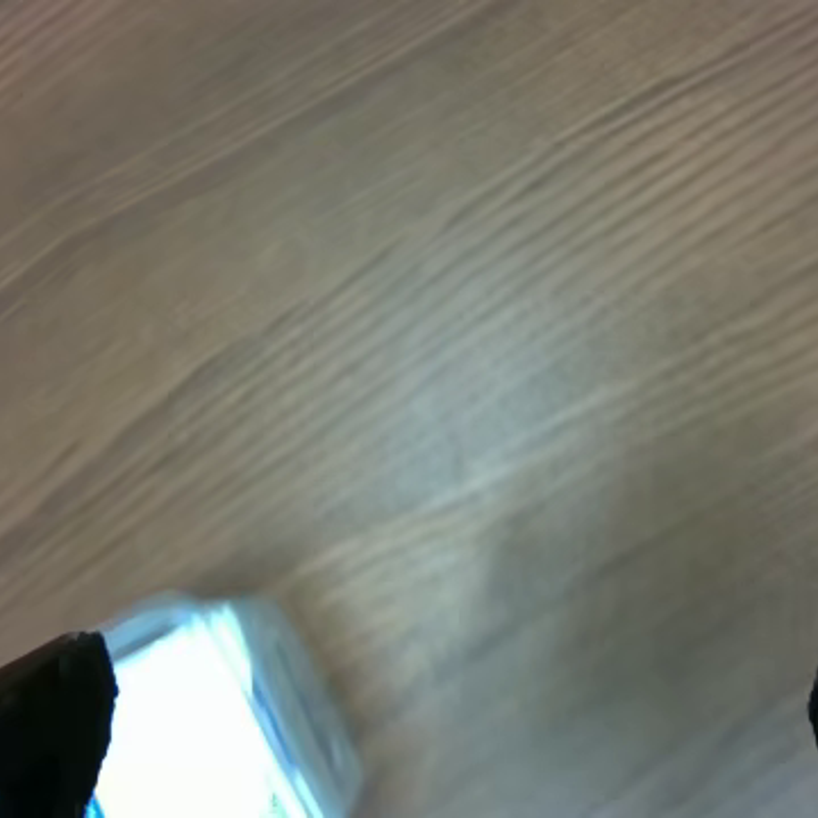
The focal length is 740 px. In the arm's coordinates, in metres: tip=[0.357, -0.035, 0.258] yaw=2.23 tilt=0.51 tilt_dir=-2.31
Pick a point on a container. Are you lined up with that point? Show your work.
Container: pixel (289, 705)
Where the gripper would land: (508, 517)
Gap right in the image ≈ -0.109 m
Gap up in the image ≈ -0.095 m
Image right, in the arm's axes = (cos(yaw), sin(yaw)) = (cos(2.23), sin(2.23)) = (-0.612, 0.790)
Image up, in the arm's axes = (-sin(yaw), cos(yaw)) = (-0.790, -0.612)
Move = gap right · image right + gap up · image up = -0.109 · (-0.612, 0.790) + (-0.095) · (-0.790, -0.612) = (0.142, -0.028) m
Goal = tip + move = (0.357, -0.035) + (0.142, -0.028) = (0.499, -0.063) m
Length of the move = √(0.142² + (-0.028)²) = 0.145 m
Lined up (within 0.02 m)? 0.145 ≥ 0.02, so no
